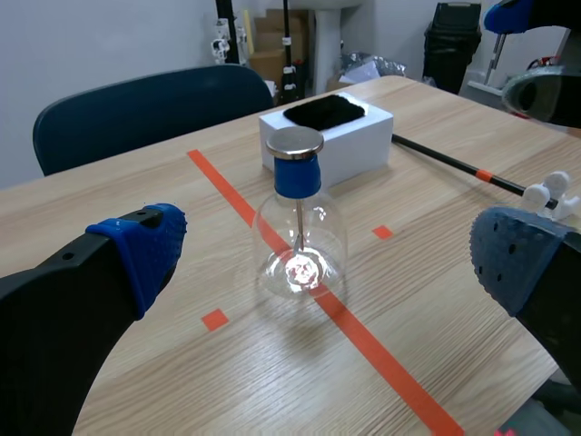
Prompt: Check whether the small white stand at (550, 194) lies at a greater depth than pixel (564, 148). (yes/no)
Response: no

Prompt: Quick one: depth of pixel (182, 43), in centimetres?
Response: 153.3cm

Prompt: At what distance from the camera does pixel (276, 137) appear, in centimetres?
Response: 28.7cm

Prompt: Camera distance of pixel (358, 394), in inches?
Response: 11.1in

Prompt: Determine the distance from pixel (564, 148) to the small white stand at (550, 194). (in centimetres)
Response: 22.0cm

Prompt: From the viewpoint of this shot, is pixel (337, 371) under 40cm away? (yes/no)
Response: yes

